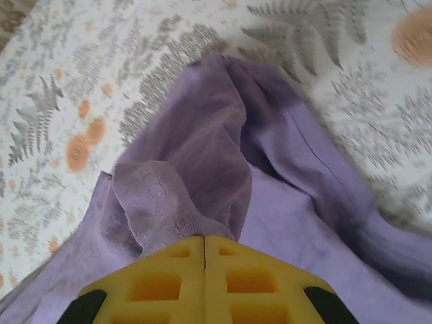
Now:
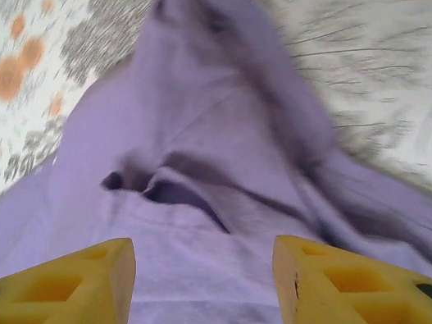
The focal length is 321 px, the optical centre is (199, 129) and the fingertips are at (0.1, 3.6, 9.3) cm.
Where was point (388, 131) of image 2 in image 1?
[424, 194]
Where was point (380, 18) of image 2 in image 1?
[401, 88]
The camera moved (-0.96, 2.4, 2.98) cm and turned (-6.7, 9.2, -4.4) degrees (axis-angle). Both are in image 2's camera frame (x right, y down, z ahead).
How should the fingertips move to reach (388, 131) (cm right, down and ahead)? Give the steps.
Match in image 1: (424, 194)
Lens distortion: small
Corrected for the turn = (424, 194) rotated by (6.7, -9.2, 4.4) degrees = (348, 165)
Parallax in x = 348 − 388 = -40 px
Pixels from centre = 348 − 199 = 149 px
Depth = (focal length × move right − pixels from centre × move ahead) ÷ parallax = (321 × (-0.96) − 149 × 2.98) ÷ (-40) = (-308.16 − 444.02) ÷ (-40) = -752.18 ÷ (-40) = 18.8 cm
Right of the camera = (x − centre x) × depth ÷ focal length = (388 − 199) × 18.8 ÷ 321 = 11.1 cm
Down from the camera = (y − centre y) × depth ÷ focal length = (131 − 129) × 18.8 ÷ 321 = 0.1 cm
Offset = (right, down, depth) − fingertips = (11.1, 0.1, 18.8) − (0.1, 3.6, 9.3) = (11.0, -3.5, 9.5) cm
Would the fingertips close on that exact spot? no
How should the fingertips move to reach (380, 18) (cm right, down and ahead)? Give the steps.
Match in image 1: (401, 88)
Lens distortion: small
Corrected for the turn = (401, 88) rotated by (6.7, -9.2, 4.4) degrees = (342, 67)
Parallax in y = 67 − 18 = 49 px
Pixels from centre = 67 − 129 = -62 px
Depth = (focal length × move down − pixels from centre × move ahead) ÷ parallax = (321 × 2.4 − (-62) × 2.98) ÷ 49 = (770.4 − (-184.76)) ÷ 49 = 955.16 ÷ 49 = 19.5 cm
Right of the camera = (x − centre x) × depth ÷ focal length = (380 − 199) × 19.5 ÷ 321 = 11.0 cm
Down from the camera = (y − centre y) × depth ÷ focal length = (18 − 129) × 19.5 ÷ 321 = -6.7 cm
Offset = (right, down, depth) − fingertips = (11.0, -6.7, 19.5) − (0.1, 3.6, 9.3) = (10.9, -10.3, 10.2) cm
Would the fingertips close on that exact spot? no
